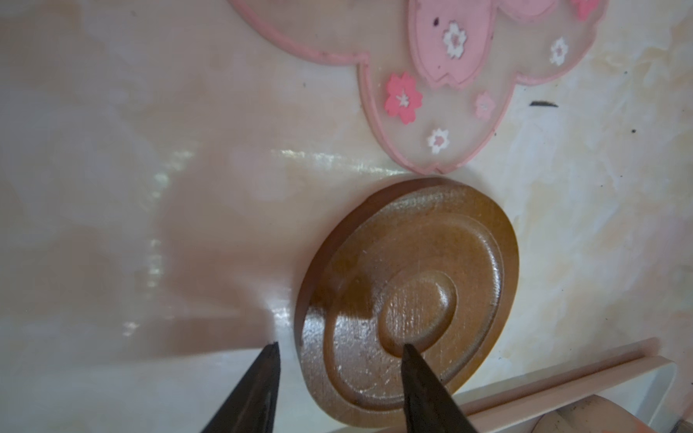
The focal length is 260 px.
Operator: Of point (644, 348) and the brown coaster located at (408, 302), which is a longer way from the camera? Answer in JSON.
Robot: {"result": "point (644, 348)"}
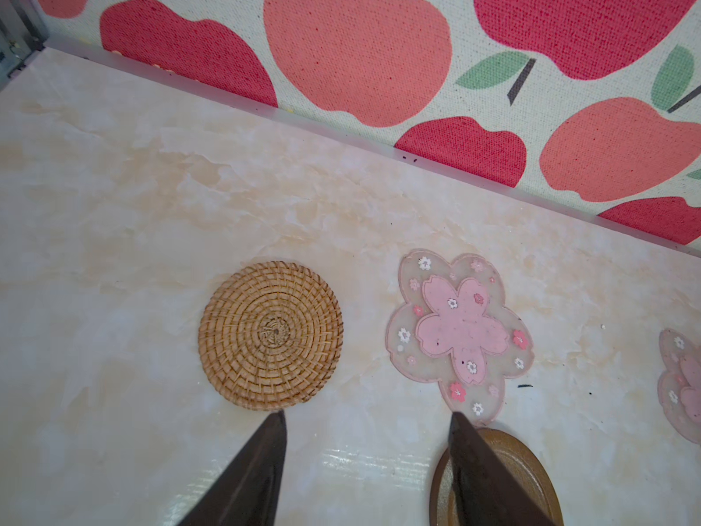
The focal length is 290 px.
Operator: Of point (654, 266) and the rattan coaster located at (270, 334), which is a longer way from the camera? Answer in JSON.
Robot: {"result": "point (654, 266)"}
